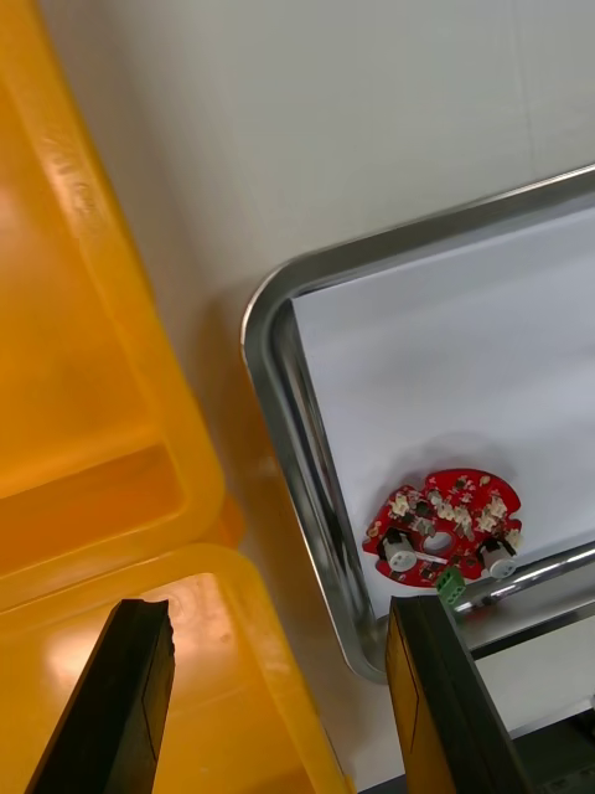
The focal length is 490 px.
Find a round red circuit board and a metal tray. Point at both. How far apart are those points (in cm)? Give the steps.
Round red circuit board: at (453, 516), depth: about 27.1 cm
Metal tray: at (272, 340), depth: about 22.3 cm
Difference across the image: about 13.7 cm
Depth difference = 27.1 - 22.3 = 4.8 cm
Distance = sqrt(difference across the image^2 + depth difference^2) = sqrt(13.7^2 + 4.8^2) = 14.5 cm
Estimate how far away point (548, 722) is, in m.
0.377
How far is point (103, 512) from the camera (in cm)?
20.8
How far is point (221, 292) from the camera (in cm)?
23.4
